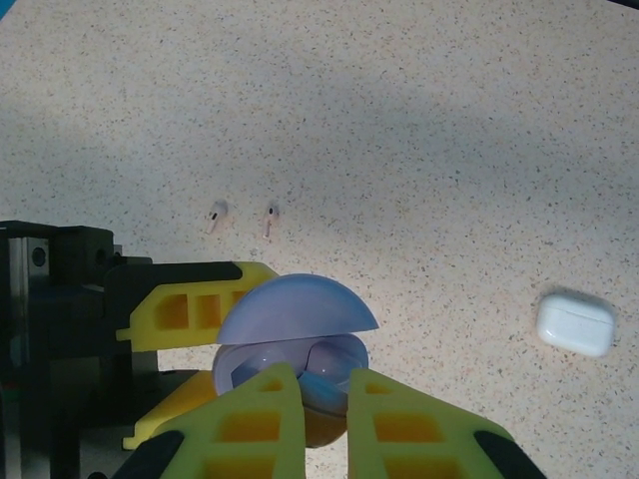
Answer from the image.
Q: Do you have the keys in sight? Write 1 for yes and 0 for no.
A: 0
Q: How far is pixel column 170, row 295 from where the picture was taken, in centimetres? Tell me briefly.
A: Maybe 11.8cm.
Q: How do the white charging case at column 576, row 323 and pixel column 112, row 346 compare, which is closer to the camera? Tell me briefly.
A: Pixel column 112, row 346 is in front.
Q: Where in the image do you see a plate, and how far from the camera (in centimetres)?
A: I'd need a view that shows the plate, and this one doesn't.
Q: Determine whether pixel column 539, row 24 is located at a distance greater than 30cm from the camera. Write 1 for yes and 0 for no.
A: 1
